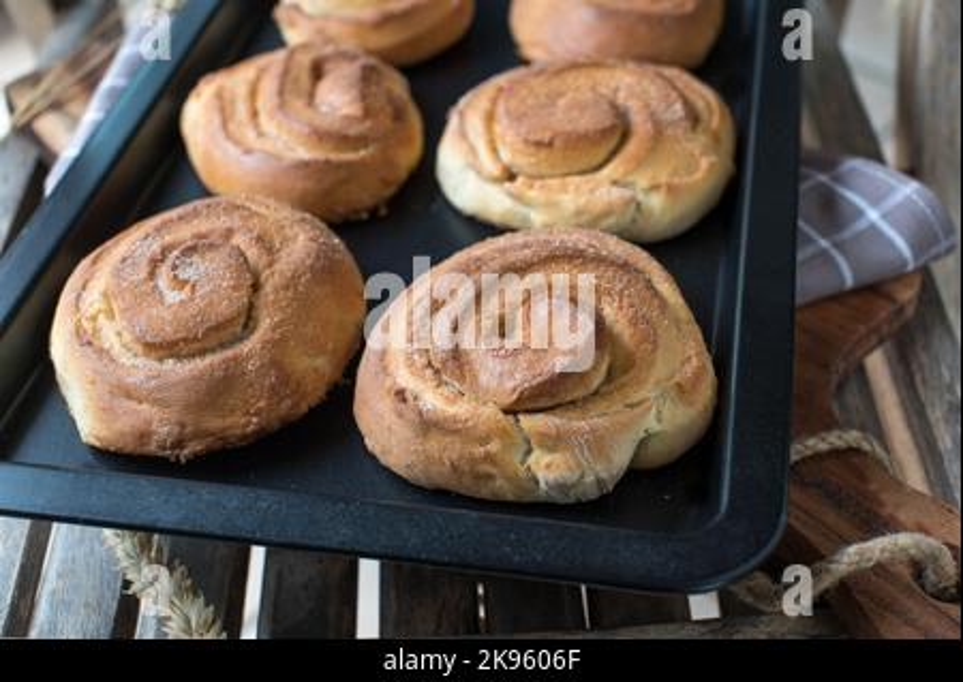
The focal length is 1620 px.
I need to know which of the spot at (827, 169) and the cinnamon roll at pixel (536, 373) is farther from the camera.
The spot at (827, 169) is further away.

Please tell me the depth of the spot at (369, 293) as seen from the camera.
The spot at (369, 293) sits about 57.5 cm away.

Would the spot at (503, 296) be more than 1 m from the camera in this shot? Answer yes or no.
No.

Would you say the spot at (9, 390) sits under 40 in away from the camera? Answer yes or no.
Yes.

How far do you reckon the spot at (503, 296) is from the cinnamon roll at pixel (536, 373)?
3.5 cm

